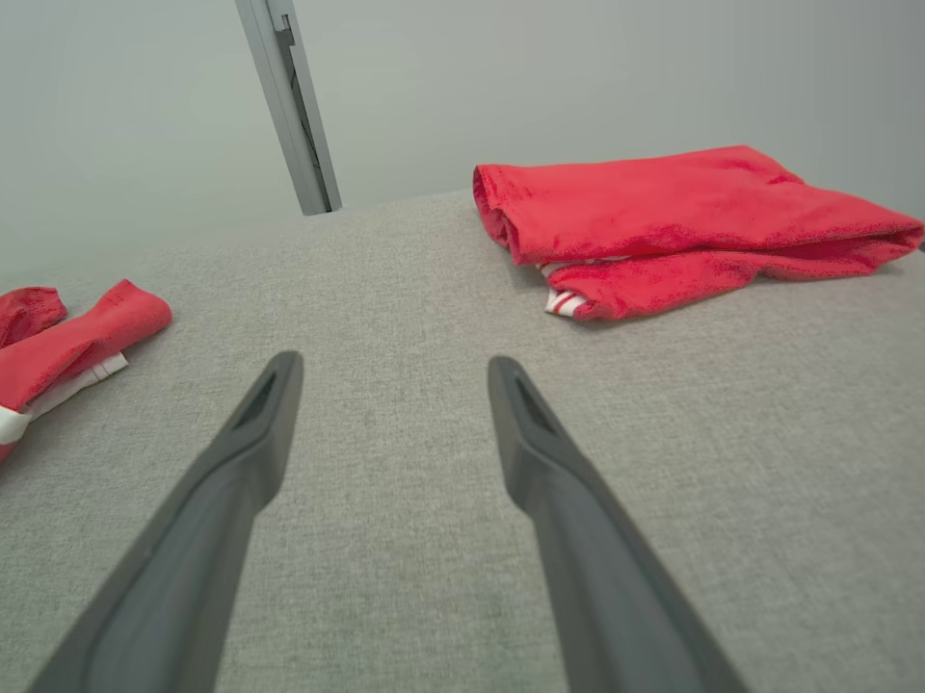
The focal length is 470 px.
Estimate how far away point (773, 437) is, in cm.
17.5
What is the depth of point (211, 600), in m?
0.060
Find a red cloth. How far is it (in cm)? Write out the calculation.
Position in the image: (712, 218)
Edge pixels: (503, 245), (905, 216)
Apparent span = √((905 − 503)² + (245 − 216)²) = 403 px
Actual span ≈ 20.9 cm
Distance = focal length × actual span / apparent span = 470 × 20.9 / 403 = 24.4 cm
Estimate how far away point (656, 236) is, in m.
0.246
